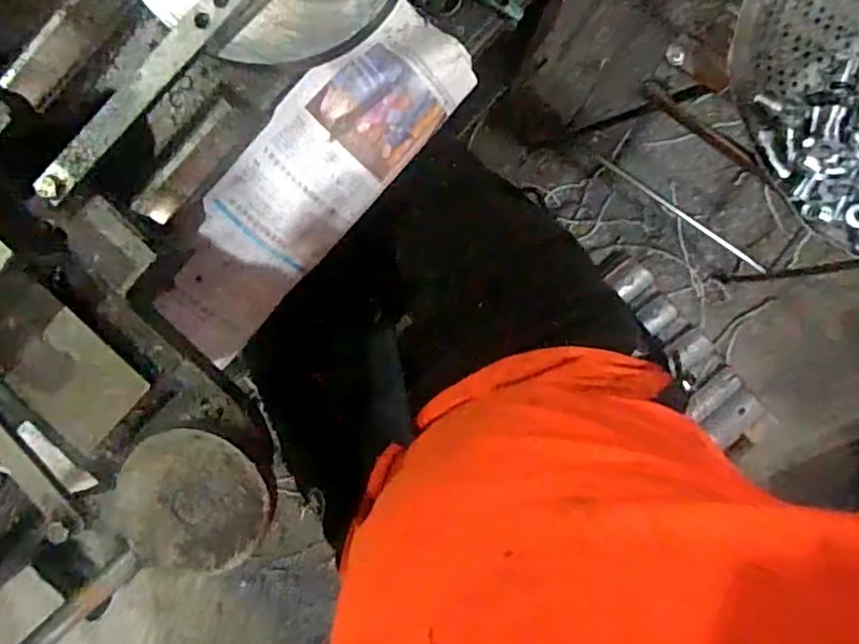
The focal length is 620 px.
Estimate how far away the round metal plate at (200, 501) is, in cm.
40.1
